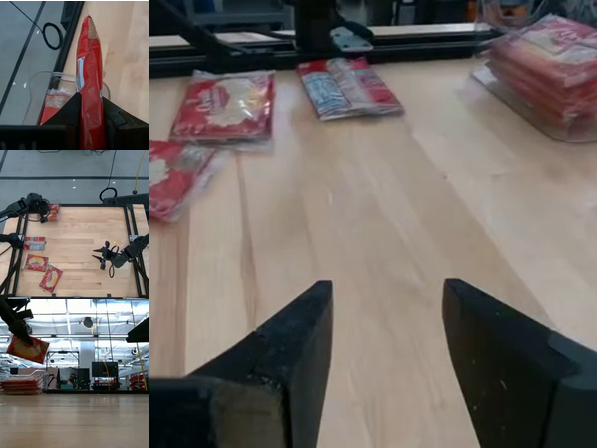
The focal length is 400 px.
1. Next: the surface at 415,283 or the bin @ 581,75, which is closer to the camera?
surface at 415,283
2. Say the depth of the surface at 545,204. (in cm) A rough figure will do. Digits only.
37
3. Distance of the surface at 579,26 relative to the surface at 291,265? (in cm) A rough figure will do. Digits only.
41
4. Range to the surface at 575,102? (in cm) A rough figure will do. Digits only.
44
